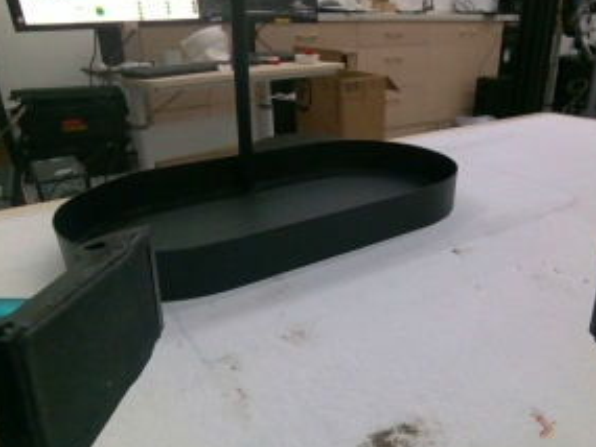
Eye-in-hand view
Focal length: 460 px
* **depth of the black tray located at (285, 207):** 367 millimeters
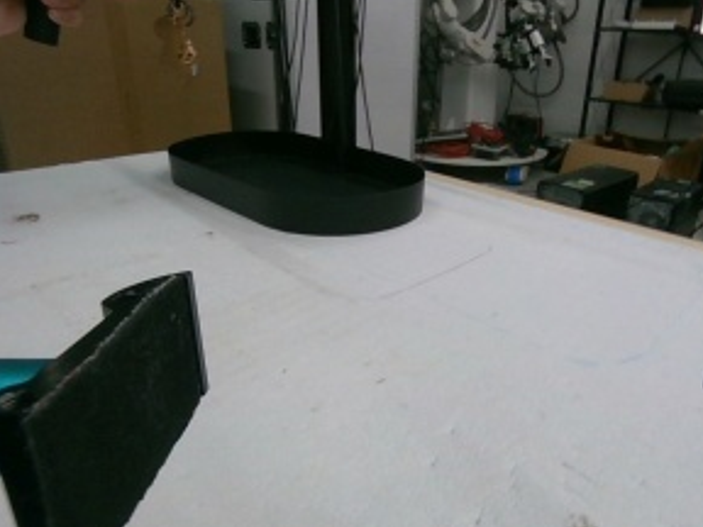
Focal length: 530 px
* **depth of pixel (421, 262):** 357 millimeters
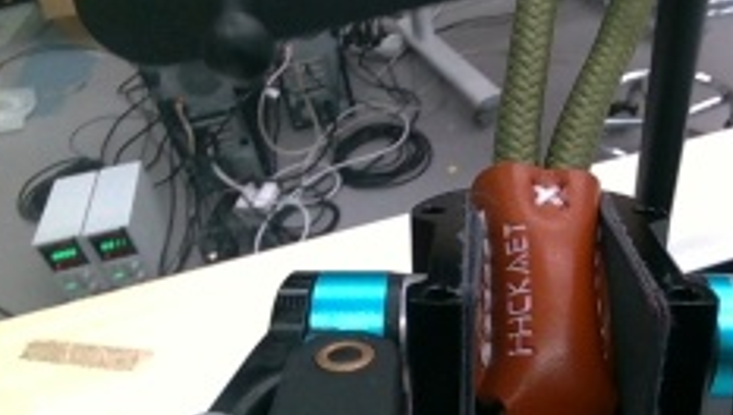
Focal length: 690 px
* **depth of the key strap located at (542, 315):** 85 millimeters
